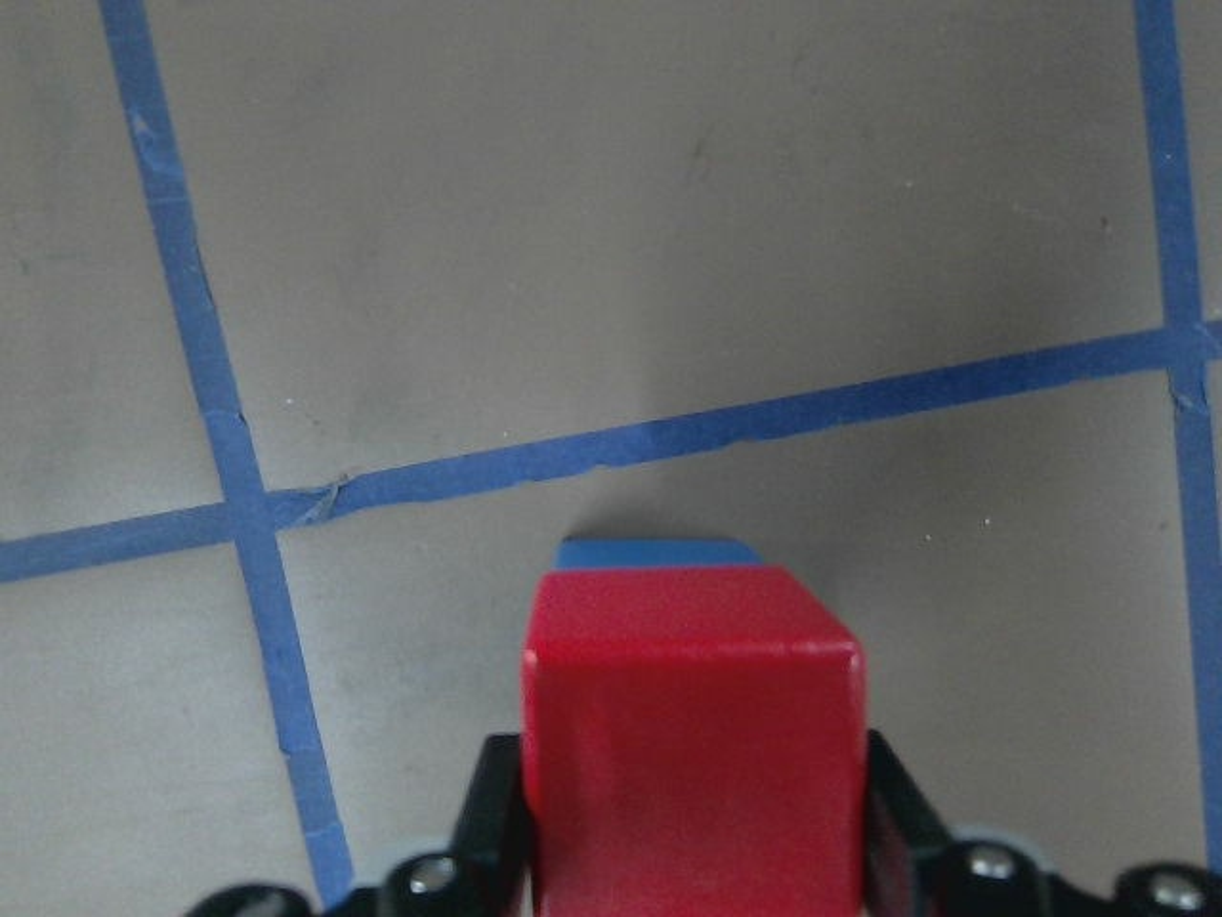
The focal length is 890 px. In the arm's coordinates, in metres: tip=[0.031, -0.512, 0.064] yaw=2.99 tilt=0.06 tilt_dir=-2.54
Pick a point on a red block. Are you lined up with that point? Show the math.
Red block: at (694, 740)
Going straight down, the gripper lands at: (680, 778)
Gap right in the picture: about 0.001 m
Gap up in the picture: about 0.016 m
Picture right, in the arm's axes = (cos(yaw), sin(yaw)) = (cos(2.99), sin(2.99)) = (-0.989, 0.151)
Picture up, in the arm's axes = (-sin(yaw), cos(yaw)) = (-0.151, -0.989)
Move = gap right * picture right + gap up * picture up = 0.001 * (-0.989, 0.151) + 0.016 * (-0.151, -0.989) = (-0.003, -0.016) m
New position = tip + move = (0.031, -0.512) + (-0.003, -0.016) = (0.028, -0.528) m
Distance to move = sqrt((-0.003)^2 + (-0.016)^2) = 0.016 m
Lined up (within 0.02 m)? 0.016 < 0.02, so yes
